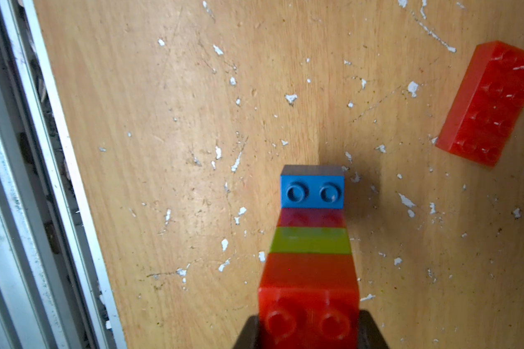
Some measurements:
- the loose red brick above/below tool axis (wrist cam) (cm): 4.8 up
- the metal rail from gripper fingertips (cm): 23.9
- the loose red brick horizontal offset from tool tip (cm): 11.2 right
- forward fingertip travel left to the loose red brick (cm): 10.1
